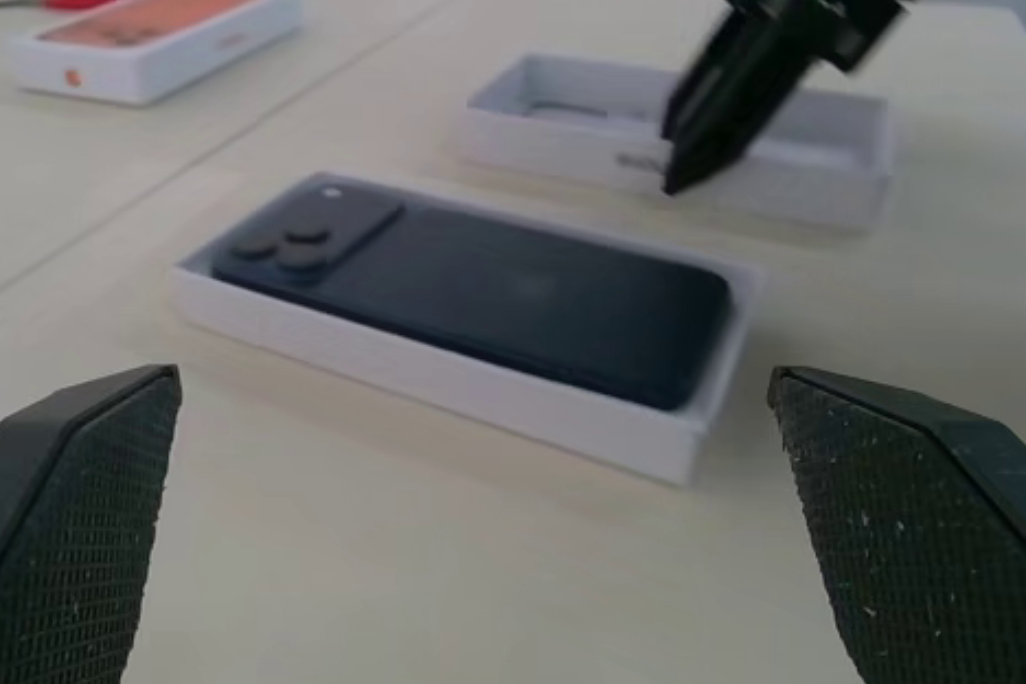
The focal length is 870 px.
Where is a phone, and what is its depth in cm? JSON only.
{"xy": [540, 303], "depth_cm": 25.6}
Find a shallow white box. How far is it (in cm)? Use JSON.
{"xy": [130, 69], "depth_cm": 45.4}
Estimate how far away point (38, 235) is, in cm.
34.3
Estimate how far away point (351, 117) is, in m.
0.44
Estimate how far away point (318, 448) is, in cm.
23.7
